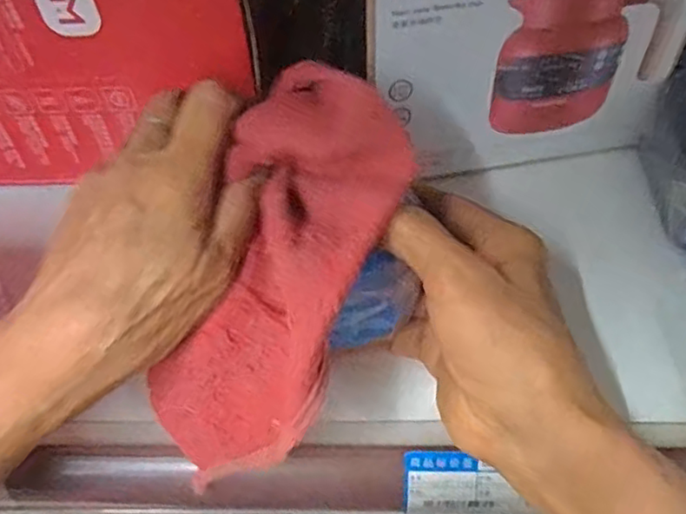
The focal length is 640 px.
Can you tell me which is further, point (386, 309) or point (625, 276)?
point (625, 276)

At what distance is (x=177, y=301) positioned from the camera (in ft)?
0.78

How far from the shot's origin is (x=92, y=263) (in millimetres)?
237

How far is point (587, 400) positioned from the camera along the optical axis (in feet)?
0.71

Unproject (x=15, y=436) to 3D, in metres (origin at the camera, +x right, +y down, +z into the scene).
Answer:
(-0.114, 0.062, 0.221)

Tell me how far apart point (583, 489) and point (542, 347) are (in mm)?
50

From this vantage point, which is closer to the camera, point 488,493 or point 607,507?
point 607,507

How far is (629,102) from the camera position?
0.36 meters

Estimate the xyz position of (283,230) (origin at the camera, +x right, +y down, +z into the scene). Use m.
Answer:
(-0.024, -0.010, 0.252)

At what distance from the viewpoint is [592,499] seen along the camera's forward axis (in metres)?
0.21

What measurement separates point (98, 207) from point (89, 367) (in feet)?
0.20

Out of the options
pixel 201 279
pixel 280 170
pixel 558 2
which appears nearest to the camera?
pixel 201 279

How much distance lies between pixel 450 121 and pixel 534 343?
0.17m

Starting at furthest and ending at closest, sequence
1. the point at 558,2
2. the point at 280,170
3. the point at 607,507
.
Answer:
the point at 558,2
the point at 280,170
the point at 607,507

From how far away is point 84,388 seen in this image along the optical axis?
231mm

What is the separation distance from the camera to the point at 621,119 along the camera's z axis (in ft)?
1.20

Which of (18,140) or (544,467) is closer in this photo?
(544,467)

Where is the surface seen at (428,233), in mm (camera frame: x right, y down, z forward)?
(32, -9, 239)

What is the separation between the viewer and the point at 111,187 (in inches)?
9.67

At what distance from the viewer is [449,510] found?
0.938 ft

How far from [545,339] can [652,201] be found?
17.7 cm

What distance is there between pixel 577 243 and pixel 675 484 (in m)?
0.16

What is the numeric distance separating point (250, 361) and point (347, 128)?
0.10 metres
